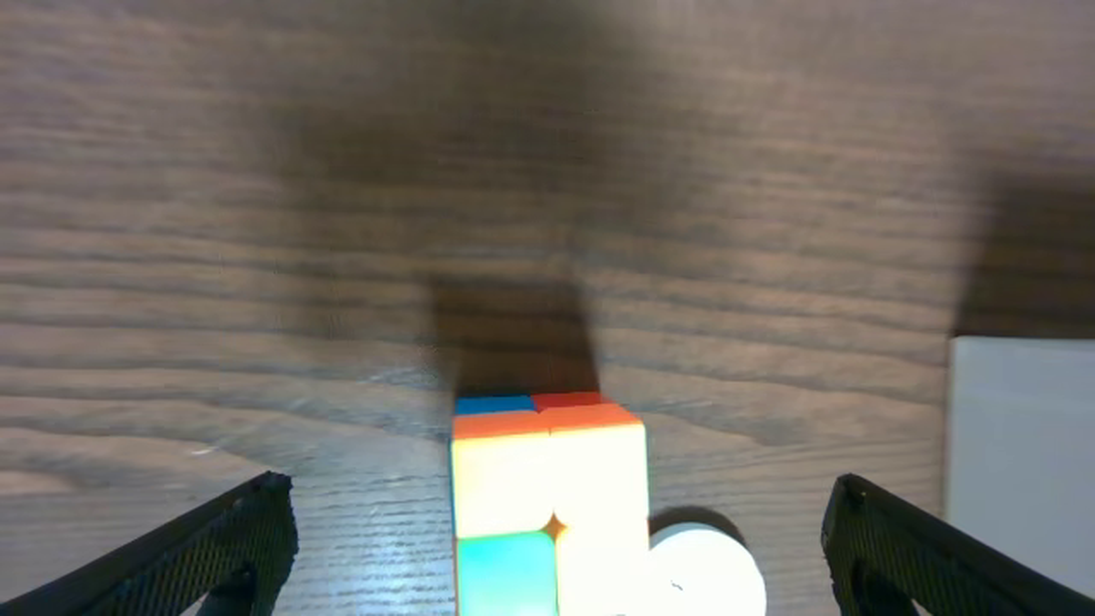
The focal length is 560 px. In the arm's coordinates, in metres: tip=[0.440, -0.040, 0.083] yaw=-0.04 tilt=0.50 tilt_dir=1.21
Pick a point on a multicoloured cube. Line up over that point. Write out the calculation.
Multicoloured cube: at (550, 450)
Going straight down, the gripper lands at: (519, 448)
Error right in the image ≈ 0.007 m
Error up in the image ≈ -0.002 m
Image right, in the arm's axes = (cos(yaw), sin(yaw)) = (cos(-0.04), sin(-0.04)) = (0.999, -0.040)
Image up, in the arm's axes = (-sin(yaw), cos(yaw)) = (0.040, 0.999)
Move = error right × image right + error up × image up = 0.007 × (0.999, -0.040) + (-0.002) × (0.040, 0.999) = (0.007, -0.002) m
New position = tip + move = (0.440, -0.040) + (0.007, -0.002) = (0.447, -0.042) m
Distance to move = √(0.007² + (-0.002)²) = 0.007 m
Lined up to begin with (within 0.02 m)? 0.007 < 0.02, so yes
